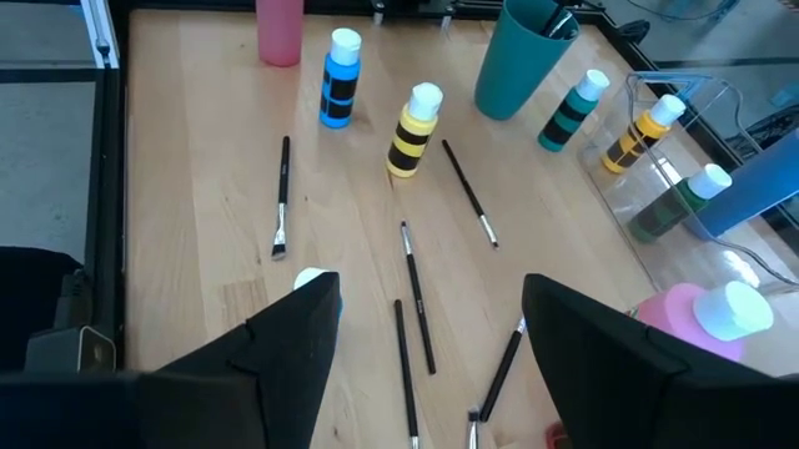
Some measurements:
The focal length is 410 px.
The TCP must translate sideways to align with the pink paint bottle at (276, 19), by 0.139 m left.
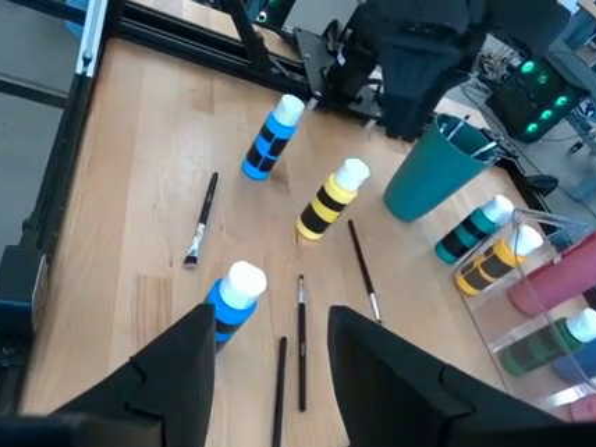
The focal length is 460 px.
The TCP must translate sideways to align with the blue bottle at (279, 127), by 0.035 m right.
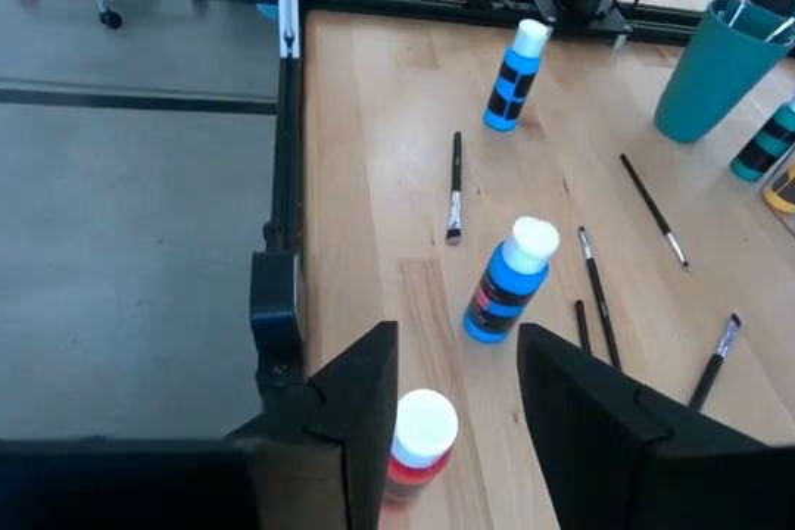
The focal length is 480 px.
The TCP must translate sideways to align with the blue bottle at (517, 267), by 0.044 m right.
